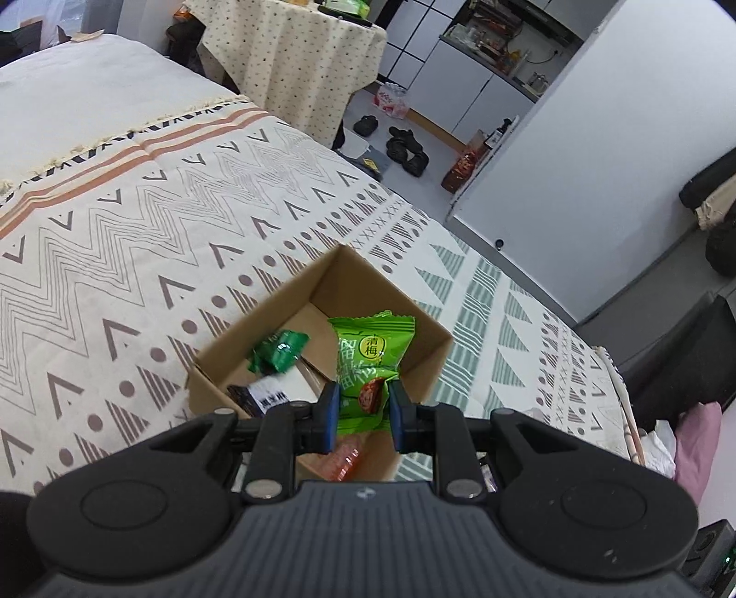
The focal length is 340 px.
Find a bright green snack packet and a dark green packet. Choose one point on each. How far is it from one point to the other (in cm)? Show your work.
Bright green snack packet: pixel (368, 354), depth ≈ 15.0 cm
Dark green packet: pixel (279, 350), depth ≈ 29.5 cm
Offset across the image ≈ 7.9 cm
Depth offset = 29.5 - 15.0 = 14.5 cm
Straight-line distance = sqrt(offset across the image^2 + depth offset^2) = sqrt(7.9^2 + 14.5^2) = 16.5 cm
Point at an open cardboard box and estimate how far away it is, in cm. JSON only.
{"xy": [400, 299], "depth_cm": 33.9}
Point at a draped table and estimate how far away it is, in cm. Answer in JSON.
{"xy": [294, 60], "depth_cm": 66.5}
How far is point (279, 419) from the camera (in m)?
0.094
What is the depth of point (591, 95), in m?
0.959
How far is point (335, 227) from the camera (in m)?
0.526
